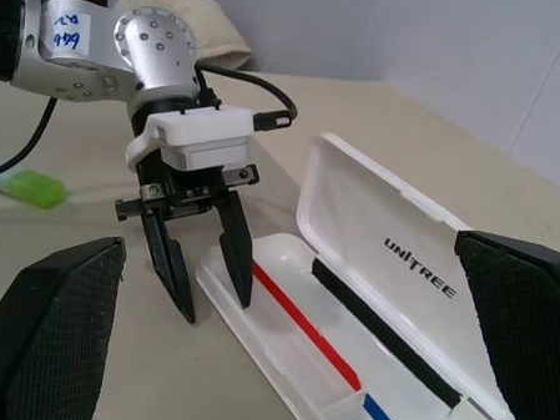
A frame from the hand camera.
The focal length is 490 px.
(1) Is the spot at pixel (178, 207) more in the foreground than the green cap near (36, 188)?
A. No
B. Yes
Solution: B
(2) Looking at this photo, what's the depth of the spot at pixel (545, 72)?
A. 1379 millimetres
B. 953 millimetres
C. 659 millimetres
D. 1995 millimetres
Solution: C
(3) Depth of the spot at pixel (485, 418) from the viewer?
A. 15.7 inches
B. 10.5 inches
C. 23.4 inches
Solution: B
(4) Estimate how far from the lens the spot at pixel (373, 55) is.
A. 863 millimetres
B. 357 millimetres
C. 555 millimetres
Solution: A
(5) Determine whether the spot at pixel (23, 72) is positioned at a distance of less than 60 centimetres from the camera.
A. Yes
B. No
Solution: A
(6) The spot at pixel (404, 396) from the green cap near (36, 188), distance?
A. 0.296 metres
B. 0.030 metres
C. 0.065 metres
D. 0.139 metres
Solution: A
